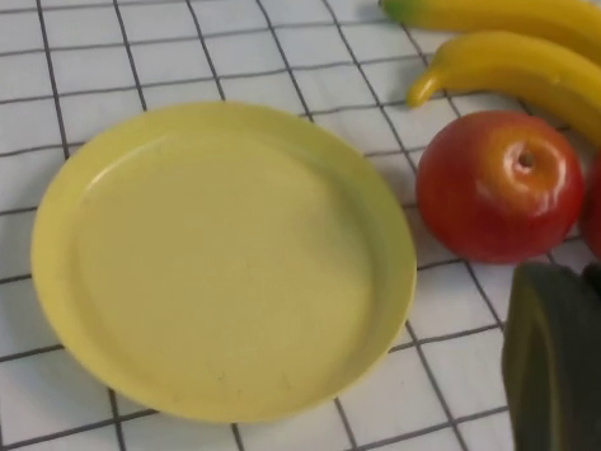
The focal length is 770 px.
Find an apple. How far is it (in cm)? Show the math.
Position in the image: (501, 181)
Edges: (417, 187), (582, 187)
Size in the image = 582 - 417 = 165 px
Actual size ≈ 7.9 cm
Distance = focal length * actual size / size in the image = 770 * 7.9 / 165 = 36.9 cm
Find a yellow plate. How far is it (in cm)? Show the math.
Position in the image: (224, 253)
Edges: (32, 262), (414, 262)
Size in the image = 414 - 32 = 382 px
Actual size ≈ 18.5 cm
Distance = focal length * actual size / size in the image = 770 * 18.5 / 382 = 37.3 cm
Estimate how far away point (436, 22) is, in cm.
53.7
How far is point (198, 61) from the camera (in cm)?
49.1
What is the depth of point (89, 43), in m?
0.49
